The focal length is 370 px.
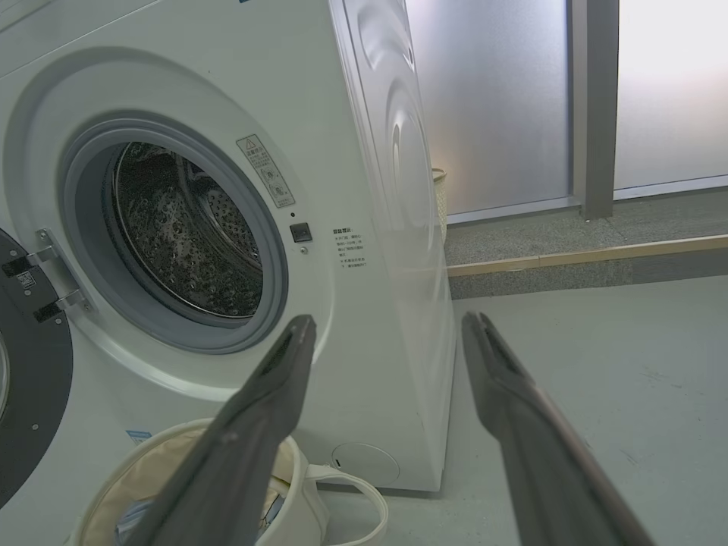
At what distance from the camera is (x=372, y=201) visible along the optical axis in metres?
0.375

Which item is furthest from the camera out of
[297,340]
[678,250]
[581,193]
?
[581,193]

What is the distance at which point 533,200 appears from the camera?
1.266 meters

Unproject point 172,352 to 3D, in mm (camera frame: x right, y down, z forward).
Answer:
(-297, 123, 599)

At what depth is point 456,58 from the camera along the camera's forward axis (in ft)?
3.689

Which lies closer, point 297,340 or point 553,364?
point 297,340

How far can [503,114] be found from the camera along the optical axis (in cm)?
116.7

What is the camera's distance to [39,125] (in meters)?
0.456

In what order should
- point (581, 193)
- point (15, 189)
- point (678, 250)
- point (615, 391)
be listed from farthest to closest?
1. point (581, 193)
2. point (678, 250)
3. point (615, 391)
4. point (15, 189)

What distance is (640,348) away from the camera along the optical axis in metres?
0.764

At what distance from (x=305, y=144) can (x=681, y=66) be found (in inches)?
47.65

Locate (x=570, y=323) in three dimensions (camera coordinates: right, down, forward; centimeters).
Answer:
(51.3, 12.5, 89.8)

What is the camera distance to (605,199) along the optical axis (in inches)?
42.80

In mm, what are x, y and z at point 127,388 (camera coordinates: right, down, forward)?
(-394, 193, 643)

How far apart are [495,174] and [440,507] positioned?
1038 mm

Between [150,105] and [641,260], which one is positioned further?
[641,260]

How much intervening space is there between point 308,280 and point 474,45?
1028mm

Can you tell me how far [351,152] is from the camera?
0.357m

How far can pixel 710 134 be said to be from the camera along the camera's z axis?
1016 mm

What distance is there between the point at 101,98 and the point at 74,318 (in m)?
0.349

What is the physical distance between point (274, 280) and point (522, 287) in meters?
0.815

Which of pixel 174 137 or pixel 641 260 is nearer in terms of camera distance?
pixel 174 137

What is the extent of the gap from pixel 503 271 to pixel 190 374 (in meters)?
0.819
